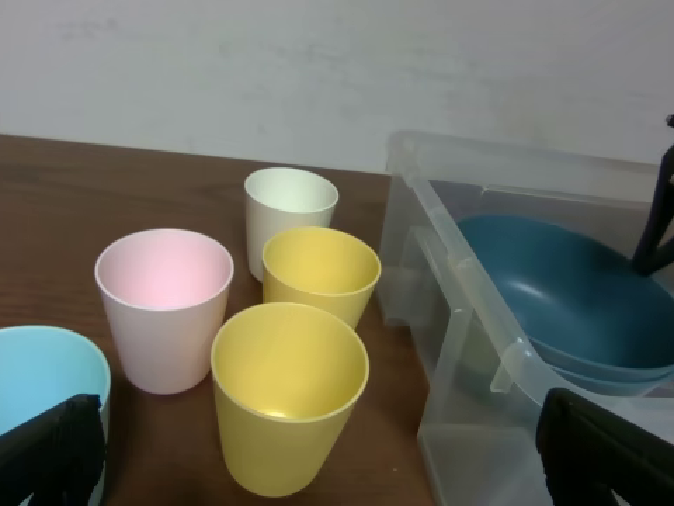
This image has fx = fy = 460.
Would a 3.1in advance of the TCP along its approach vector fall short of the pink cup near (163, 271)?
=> Yes
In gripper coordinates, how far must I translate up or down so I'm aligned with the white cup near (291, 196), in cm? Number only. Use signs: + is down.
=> 5.5
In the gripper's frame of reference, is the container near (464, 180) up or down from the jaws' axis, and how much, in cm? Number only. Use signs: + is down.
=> 4.2
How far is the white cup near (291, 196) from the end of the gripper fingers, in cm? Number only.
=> 30.6
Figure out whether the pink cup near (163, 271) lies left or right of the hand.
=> left
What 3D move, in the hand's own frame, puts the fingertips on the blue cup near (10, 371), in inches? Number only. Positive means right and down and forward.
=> [-5.5, 2.7, 3.6]
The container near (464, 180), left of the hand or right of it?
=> right
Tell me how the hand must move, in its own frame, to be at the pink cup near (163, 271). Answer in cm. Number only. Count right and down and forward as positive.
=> [-9.6, 6.8, 18.9]
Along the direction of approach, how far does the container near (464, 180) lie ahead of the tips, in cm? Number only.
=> 30.3
